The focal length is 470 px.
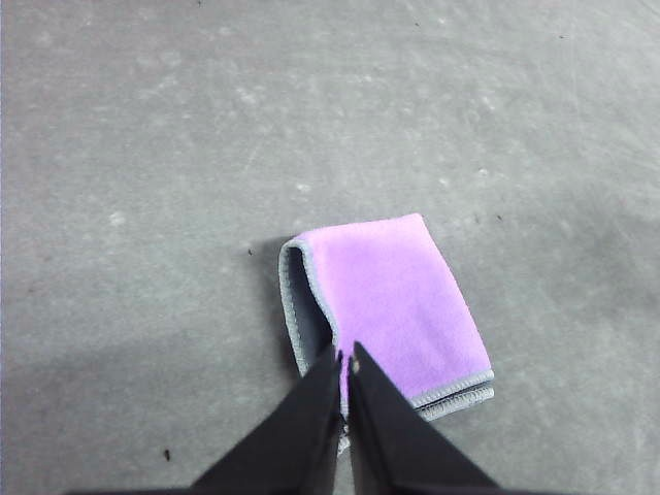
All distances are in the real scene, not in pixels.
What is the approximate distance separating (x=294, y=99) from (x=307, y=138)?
1.65 inches

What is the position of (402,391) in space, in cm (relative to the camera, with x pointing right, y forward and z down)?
(3.4, 27.2, 8.4)

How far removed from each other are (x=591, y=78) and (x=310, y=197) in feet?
1.464

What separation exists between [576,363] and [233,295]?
10.09 inches

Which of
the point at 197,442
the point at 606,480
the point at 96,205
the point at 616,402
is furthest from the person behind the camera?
the point at 616,402

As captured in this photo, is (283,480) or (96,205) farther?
(96,205)

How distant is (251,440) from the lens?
0.263 ft

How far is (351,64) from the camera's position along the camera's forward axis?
1.433ft

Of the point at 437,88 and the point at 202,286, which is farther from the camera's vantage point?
the point at 437,88

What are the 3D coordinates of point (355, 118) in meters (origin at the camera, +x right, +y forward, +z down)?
(0.010, 0.403, -0.111)

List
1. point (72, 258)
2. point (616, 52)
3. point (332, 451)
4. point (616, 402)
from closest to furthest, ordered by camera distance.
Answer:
point (332, 451) → point (72, 258) → point (616, 402) → point (616, 52)

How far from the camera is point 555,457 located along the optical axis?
1.008ft

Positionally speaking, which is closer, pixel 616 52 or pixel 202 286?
pixel 202 286

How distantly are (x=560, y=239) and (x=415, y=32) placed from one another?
26.4cm

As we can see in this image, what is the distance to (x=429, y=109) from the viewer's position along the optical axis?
1.456 ft

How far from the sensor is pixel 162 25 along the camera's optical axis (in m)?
0.379

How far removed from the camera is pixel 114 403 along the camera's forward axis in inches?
9.33

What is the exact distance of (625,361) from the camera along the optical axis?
369 millimetres

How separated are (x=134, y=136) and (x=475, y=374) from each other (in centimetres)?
27.2

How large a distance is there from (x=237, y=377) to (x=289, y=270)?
6.7 centimetres

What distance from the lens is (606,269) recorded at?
41.7cm

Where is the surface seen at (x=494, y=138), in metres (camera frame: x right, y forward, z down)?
(0.147, 0.456, -0.105)

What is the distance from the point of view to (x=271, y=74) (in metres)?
0.394
